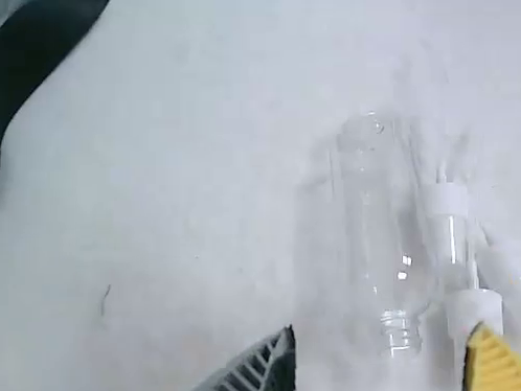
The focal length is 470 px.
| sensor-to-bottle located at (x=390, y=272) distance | 22.9 cm. |
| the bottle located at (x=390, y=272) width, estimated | 3.8 cm. |
